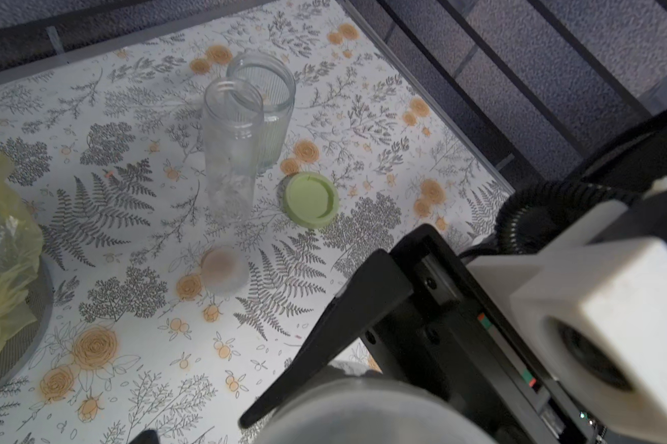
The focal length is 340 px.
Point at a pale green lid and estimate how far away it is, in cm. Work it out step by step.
Pixel: (308, 202)
Endpoints: (301, 171), (316, 229)
Size in the image = sqrt((316 - 301)^2 + (229 - 171)^2) = 60 px
Physical size ≈ 8.4 cm
Distance = focal length * physical size / size in the image = 340 * 8.4 / 60 = 47.6 cm
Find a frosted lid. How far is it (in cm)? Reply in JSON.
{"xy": [223, 268], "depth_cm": 42.3}
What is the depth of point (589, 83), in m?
0.533
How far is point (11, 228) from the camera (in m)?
0.180
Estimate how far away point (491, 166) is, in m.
0.677
